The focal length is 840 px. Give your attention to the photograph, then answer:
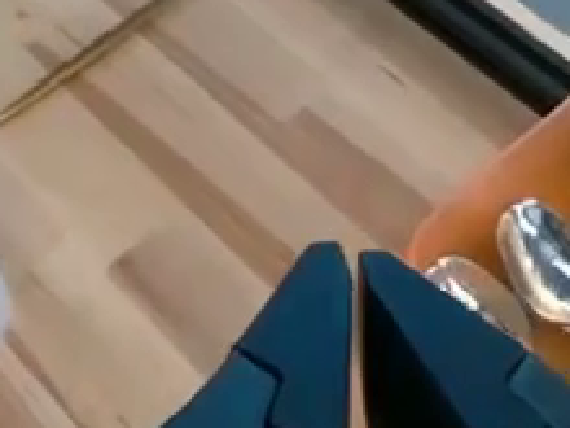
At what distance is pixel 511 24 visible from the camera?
1.236ft

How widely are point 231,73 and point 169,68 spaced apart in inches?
1.17

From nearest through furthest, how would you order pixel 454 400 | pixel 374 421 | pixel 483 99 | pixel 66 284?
pixel 454 400 → pixel 374 421 → pixel 66 284 → pixel 483 99

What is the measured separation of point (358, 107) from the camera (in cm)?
38.2

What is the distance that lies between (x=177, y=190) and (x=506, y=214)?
0.141 m

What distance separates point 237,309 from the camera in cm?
34.7

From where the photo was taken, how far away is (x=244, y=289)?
35.0cm

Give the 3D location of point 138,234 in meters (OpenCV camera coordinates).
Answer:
(-0.062, 0.008, 0.360)

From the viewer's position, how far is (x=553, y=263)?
30.6 cm

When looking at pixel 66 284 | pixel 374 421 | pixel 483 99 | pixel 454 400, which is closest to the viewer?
pixel 454 400

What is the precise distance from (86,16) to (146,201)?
10.4cm

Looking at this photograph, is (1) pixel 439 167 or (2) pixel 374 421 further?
(1) pixel 439 167

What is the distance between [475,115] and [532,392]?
1.059ft

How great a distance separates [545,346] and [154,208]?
0.554 ft

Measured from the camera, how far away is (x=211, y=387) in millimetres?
69

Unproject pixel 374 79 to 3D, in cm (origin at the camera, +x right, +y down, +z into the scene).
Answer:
(4.2, -6.3, 38.7)

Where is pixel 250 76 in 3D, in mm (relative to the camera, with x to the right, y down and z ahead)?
(-16, -65, 389)

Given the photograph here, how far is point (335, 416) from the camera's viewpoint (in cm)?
6.5

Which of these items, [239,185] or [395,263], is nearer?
[395,263]

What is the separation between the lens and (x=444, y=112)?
1.246ft

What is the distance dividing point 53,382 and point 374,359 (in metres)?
0.271

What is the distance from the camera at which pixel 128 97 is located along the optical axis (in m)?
0.386
